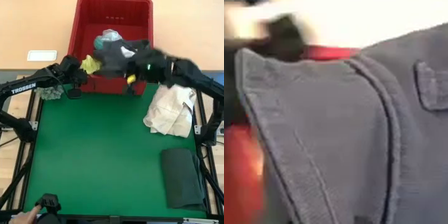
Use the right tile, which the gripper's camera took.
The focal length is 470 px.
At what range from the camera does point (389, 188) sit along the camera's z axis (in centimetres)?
12.4

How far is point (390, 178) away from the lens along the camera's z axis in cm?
12.5

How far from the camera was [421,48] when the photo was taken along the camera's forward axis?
0.481 feet

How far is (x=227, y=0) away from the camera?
313 millimetres
